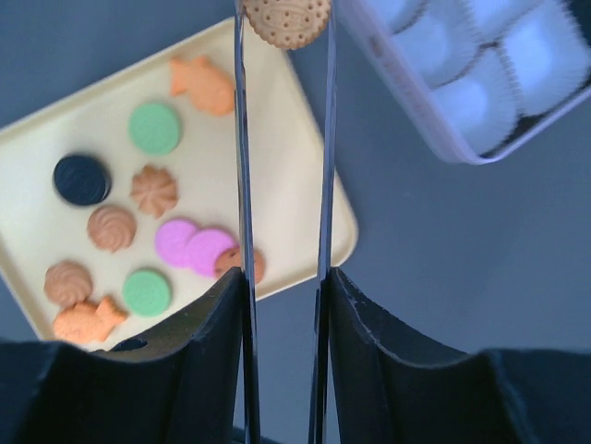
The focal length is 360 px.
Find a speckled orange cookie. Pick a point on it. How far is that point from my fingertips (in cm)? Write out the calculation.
Where the fingertips would meet: pixel (286, 274), depth ≈ 14.9 cm
Speckled orange cookie: pixel (288, 23), depth ≈ 19.4 cm
Ahead = object depth − fingertip depth = 19.4 − 14.9 = 4.5 cm
Right of the fingertips ≈ 0.0 cm
Down from the fingertips ≈ -12.9 cm
Total distance = √(ahead² + right² + down²) = √(4.5² + 0.0² + (-12.9)²) = 13.7 cm
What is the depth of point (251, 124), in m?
0.304
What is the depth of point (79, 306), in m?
0.321
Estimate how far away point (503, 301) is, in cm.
33.3
